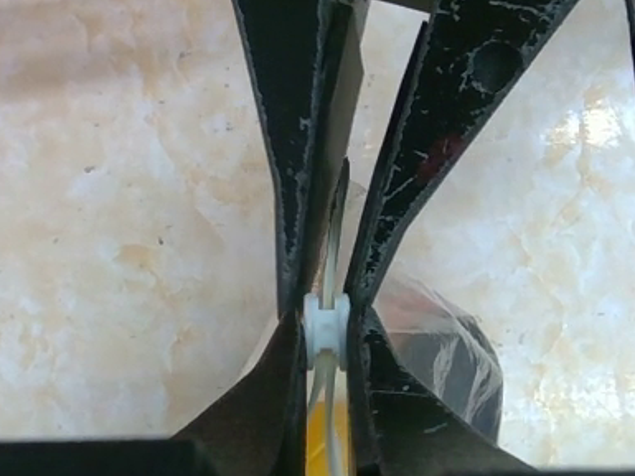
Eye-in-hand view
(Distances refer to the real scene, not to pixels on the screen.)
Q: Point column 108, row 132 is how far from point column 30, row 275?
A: about 92 mm
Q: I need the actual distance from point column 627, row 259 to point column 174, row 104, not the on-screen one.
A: about 260 mm
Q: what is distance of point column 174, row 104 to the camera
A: about 405 mm
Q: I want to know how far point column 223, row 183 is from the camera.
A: about 395 mm
